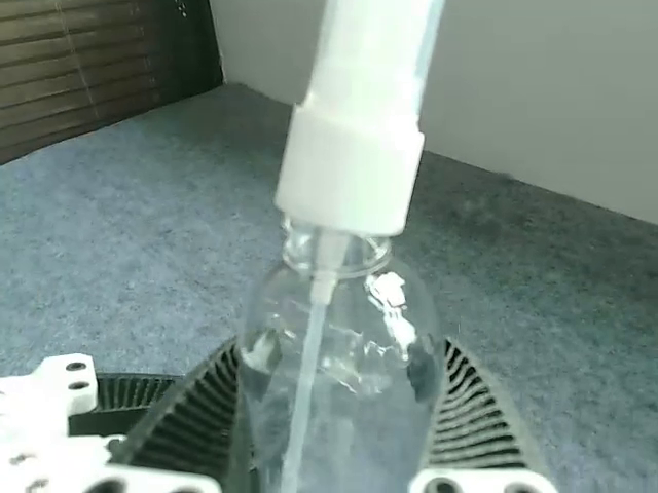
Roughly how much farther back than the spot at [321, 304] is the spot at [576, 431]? Around 165 millimeters, I think.
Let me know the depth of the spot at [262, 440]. About 101 millimeters from the camera.
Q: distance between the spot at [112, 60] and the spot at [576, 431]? 652 millimeters
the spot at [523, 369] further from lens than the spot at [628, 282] No
